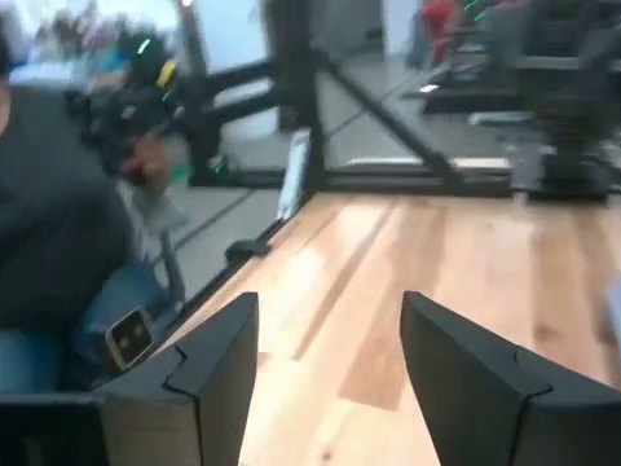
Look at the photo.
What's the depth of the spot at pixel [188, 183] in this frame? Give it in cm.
81 cm
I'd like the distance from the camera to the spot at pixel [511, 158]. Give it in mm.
660 mm
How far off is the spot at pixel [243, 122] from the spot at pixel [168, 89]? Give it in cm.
14 cm
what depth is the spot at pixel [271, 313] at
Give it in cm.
43 cm
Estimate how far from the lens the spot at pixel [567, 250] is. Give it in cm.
47 cm
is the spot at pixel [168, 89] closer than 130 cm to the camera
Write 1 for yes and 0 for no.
1
